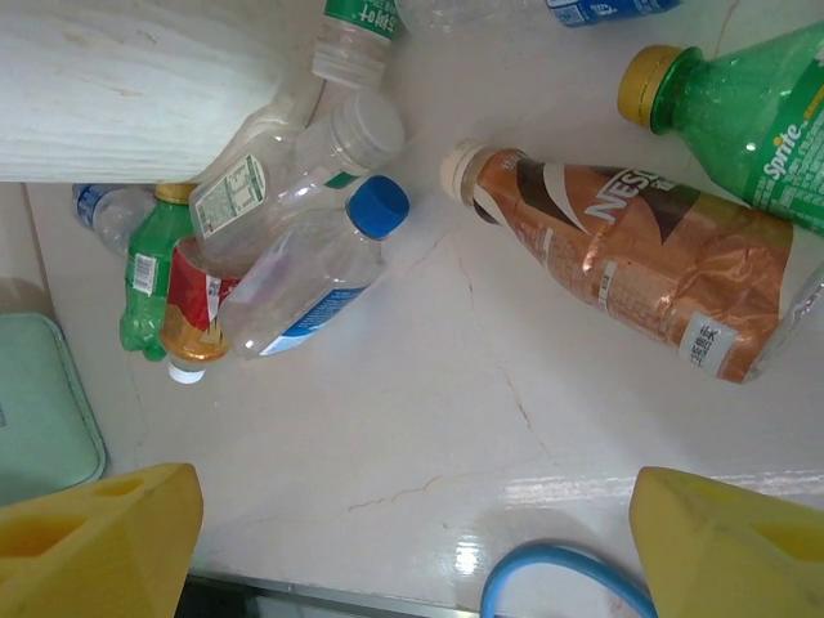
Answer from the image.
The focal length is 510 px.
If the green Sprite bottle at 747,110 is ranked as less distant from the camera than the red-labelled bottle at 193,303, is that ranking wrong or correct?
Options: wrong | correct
correct
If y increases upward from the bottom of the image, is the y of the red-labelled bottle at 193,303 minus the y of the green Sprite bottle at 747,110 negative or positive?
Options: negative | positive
negative
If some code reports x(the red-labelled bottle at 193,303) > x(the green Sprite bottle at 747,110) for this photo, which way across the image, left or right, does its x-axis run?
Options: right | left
left
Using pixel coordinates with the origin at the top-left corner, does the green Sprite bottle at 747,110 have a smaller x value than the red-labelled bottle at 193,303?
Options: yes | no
no
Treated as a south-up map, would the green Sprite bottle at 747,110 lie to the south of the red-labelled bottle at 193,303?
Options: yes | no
yes
